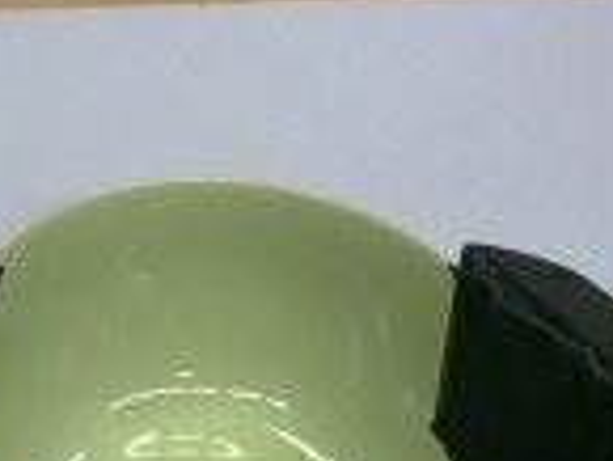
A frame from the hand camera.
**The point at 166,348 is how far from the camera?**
About 9.0 inches.

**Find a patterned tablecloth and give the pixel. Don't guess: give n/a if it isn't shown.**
n/a

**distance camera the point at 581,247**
13.9 inches from the camera.

